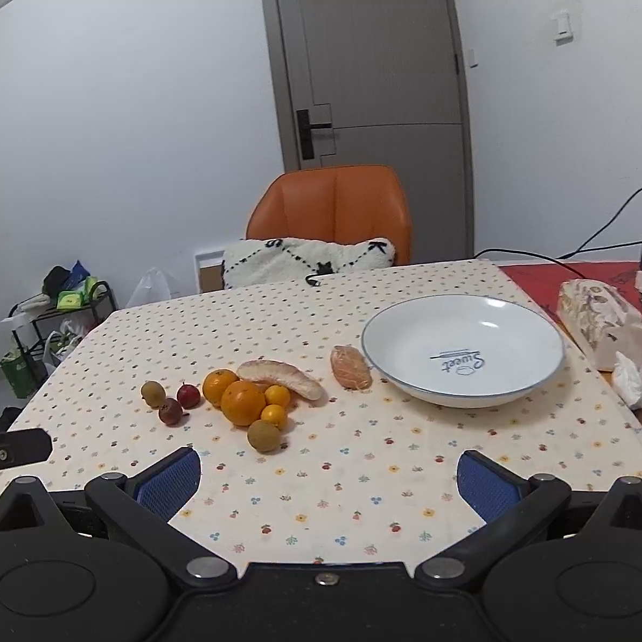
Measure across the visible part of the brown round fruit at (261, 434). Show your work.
Physical size ≈ 2.9 cm
Edge pixels: (252, 424), (276, 449)
Size in pixels = √((276 - 252)² + (449 - 424)²) = 35 px
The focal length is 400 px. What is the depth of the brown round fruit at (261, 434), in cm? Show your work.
Distance from the camera = focal length × physical size / size in pixels = 400 × 2.9 / 35 = 33.1 cm
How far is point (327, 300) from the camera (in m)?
0.592
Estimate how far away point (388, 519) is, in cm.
25.4
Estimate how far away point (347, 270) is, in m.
0.964
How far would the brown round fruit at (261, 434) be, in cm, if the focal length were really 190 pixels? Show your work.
Distance from the camera = focal length × physical size / size in pixels = 190 × 2.9 / 35 = 15.7 cm
